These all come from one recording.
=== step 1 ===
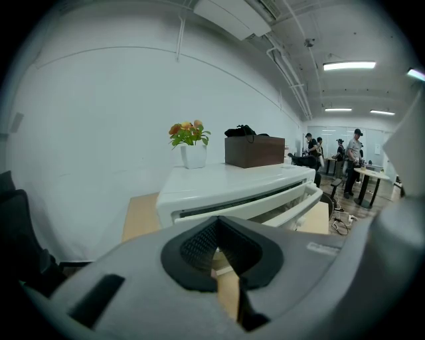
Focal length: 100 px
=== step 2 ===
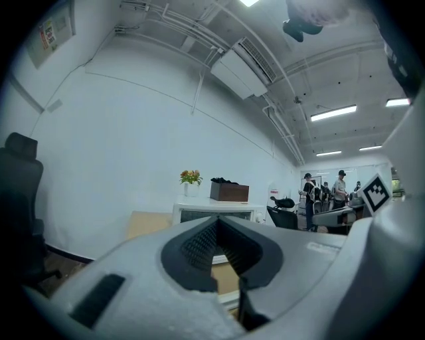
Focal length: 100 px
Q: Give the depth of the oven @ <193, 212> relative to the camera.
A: I'd say 35.6 cm.
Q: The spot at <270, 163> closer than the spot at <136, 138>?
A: No.
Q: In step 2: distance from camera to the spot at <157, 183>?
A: Depth: 95.8 cm.
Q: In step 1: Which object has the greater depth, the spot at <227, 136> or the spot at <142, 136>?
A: The spot at <142, 136> is the farther one.
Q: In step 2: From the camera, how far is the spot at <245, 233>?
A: 6.6 cm, roughly.
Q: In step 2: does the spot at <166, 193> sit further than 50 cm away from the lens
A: Yes.
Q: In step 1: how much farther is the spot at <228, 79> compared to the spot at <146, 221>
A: It's 66.5 cm farther away.
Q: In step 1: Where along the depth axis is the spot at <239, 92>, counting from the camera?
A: It's about 122.2 cm away.
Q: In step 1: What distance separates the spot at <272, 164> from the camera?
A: 32.5 cm from the camera.
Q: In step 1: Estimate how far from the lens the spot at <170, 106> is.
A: 75.9 cm.
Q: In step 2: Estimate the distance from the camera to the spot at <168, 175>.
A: It's about 103.9 cm away.
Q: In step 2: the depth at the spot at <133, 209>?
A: Roughly 77.4 cm from the viewpoint.
